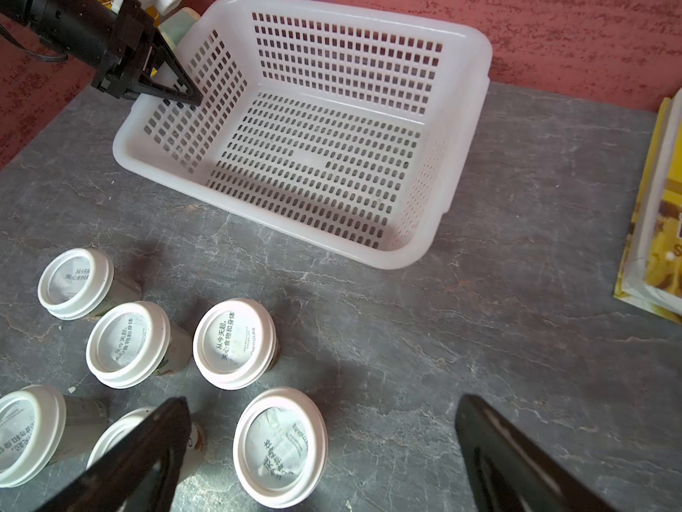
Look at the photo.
Prompt: How far are the surface at 86,118 and the surface at 27,441 from each other?
Options: 19.8 inches | 4.9 inches | 9.9 inches | 2.5 inches
Response: 19.8 inches

Prompt: How far is the surface at 169,386 from the surface at 169,305?
Options: 7.0 inches | 14.4 inches | 3.4 inches | 1.7 inches
Response: 3.4 inches

Prompt: What is the distance between the surface at 633,253 and the surface at 45,441, measured point to point?
Options: 21.9 inches | 12.6 inches
Response: 21.9 inches

Prompt: Tell me how far into the scene the surface at 86,118 sits, measured from the camera.
Options: 19.2 inches | 40.3 inches
Response: 19.2 inches

Prompt: Does the surface at 169,386 lie beyond 20 inches of the camera?
Options: No | Yes
Response: No

